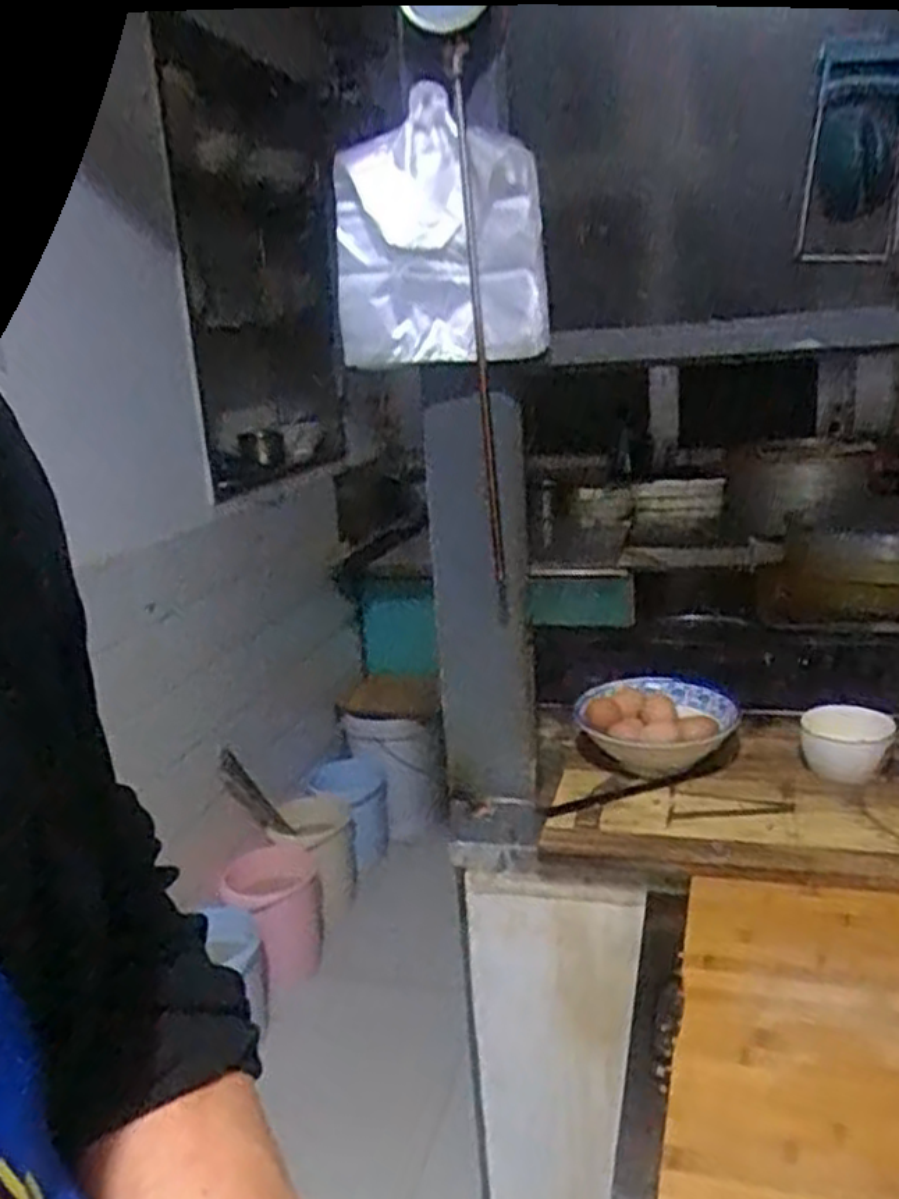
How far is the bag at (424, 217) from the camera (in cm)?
108.1
